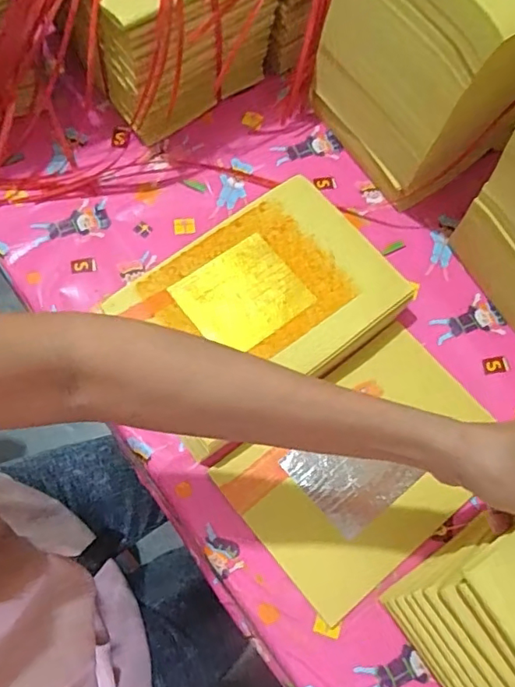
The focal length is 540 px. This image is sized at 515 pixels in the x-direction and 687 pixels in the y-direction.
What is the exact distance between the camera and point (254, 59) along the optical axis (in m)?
0.593

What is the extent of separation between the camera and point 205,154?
582mm

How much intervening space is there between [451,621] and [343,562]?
0.321 ft

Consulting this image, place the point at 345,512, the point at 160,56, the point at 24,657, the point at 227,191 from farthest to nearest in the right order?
the point at 227,191, the point at 160,56, the point at 345,512, the point at 24,657

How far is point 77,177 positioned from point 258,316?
248mm

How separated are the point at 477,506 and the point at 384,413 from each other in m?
0.202

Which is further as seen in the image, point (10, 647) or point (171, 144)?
point (171, 144)

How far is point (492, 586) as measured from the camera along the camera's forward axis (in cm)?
33.0

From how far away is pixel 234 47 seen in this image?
1.819 ft

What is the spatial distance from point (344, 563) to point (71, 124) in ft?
1.668

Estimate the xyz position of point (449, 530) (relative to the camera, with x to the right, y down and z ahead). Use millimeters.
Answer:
(160, 159, 438)

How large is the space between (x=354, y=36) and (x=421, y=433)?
373mm

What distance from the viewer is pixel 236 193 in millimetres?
573

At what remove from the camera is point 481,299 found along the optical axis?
0.535 metres

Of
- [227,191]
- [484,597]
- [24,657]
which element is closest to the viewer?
[24,657]

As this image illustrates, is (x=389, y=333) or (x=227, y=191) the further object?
(x=227, y=191)

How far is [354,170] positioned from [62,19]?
0.302m

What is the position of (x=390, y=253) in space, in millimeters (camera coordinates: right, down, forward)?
(130, -84, 544)

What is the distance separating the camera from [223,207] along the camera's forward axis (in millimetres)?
565

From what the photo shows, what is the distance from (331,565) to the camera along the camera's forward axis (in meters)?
0.426

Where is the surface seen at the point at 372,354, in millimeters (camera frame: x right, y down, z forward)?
(107, 14, 507)

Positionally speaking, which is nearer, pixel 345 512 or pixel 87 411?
pixel 87 411

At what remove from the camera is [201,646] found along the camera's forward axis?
1.768 ft
